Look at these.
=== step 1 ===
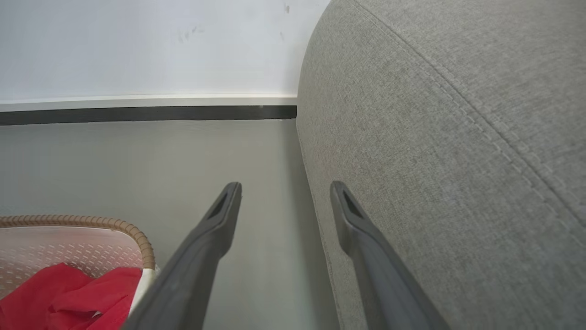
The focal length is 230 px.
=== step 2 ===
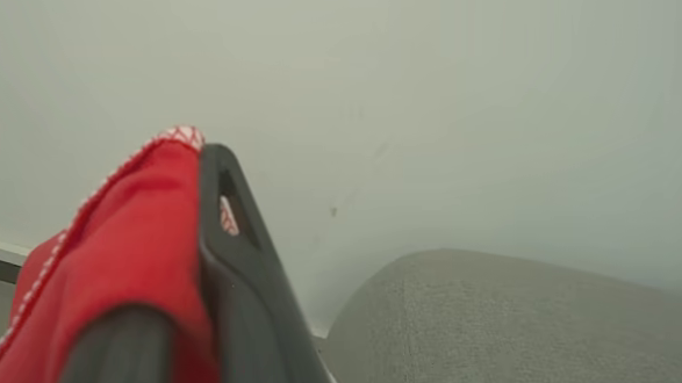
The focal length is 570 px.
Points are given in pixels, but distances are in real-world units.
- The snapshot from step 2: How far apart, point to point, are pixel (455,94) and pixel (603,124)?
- 14.2 centimetres
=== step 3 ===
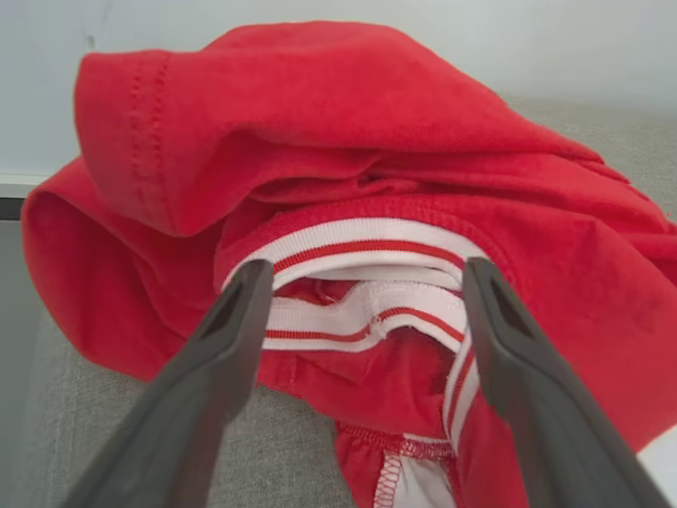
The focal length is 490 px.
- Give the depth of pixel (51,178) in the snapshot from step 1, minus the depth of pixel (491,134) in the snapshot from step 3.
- 28.4 centimetres
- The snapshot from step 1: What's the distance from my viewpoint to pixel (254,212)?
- 41.6 centimetres
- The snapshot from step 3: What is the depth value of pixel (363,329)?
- 14.4 centimetres
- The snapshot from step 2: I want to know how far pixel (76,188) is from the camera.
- 66.8 centimetres
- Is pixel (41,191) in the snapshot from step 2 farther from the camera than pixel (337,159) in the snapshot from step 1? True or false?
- true
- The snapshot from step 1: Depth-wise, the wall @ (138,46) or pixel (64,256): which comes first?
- pixel (64,256)
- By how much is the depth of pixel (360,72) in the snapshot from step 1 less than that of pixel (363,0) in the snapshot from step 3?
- 23.7 centimetres
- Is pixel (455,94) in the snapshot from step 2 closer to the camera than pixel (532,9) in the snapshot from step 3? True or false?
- false
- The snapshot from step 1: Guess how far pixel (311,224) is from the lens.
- 40.7 centimetres
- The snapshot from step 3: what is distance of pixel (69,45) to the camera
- 44.0 centimetres
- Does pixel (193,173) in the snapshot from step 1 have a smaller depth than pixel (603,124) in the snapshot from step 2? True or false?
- true
